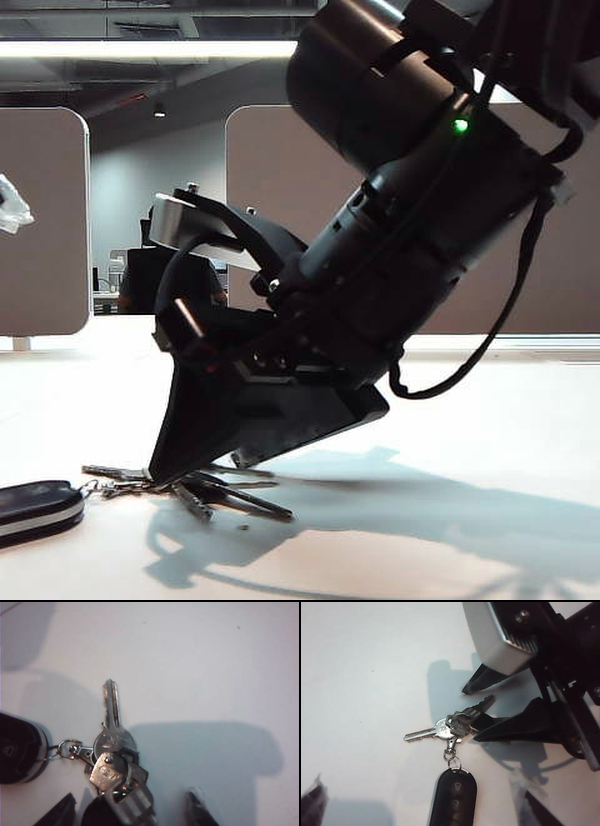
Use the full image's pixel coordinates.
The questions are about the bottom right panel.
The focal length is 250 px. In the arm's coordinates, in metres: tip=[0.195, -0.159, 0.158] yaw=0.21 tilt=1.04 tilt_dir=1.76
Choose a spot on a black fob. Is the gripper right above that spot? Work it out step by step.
Black fob: at (452, 801)
Going straight down, the gripper lands at: (423, 820)
Error right in the picture ≈ 0.022 m
Error up in the picture ≈ 0.014 m
Picture right, in the arm's axes = (cos(yaw), sin(yaw)) = (cos(0.21), sin(0.21)) = (0.978, 0.208)
Picture up, in the arm's axes = (-sin(yaw), cos(yaw)) = (-0.208, 0.978)
Move = error right × picture right + error up × picture up = 0.022 × (0.978, 0.208) + 0.014 × (-0.208, 0.978) = (0.019, 0.018) m
New position = tip + move = (0.195, -0.159) + (0.019, 0.018) = (0.214, -0.141) m
Length of the move = √(0.019² + 0.018²) = 0.026 m
Lined up (within 0.02 m)? 0.026 ≥ 0.02, so no
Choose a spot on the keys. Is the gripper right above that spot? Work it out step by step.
Keys: at (452, 724)
Going straight down, the gripper lands at: (423, 820)
Error right in the picture ≈ 0.023 m
Error up in the picture ≈ 0.083 m
Picture right, in the arm's axes = (cos(yaw), sin(yaw)) = (cos(0.21), sin(0.21)) = (0.978, 0.208)
Picture up, in the arm's axes = (-sin(yaw), cos(yaw)) = (-0.208, 0.978)
Move = error right × picture right + error up × picture up = 0.023 × (0.978, 0.208) + 0.083 × (-0.208, 0.978) = (0.005, 0.086) m
New position = tip + move = (0.195, -0.159) + (0.005, 0.086) = (0.200, -0.073) m
Length of the move = √(0.005² + 0.086²) = 0.086 m
Lined up (within 0.02 m)? 0.086 ≥ 0.02, so no
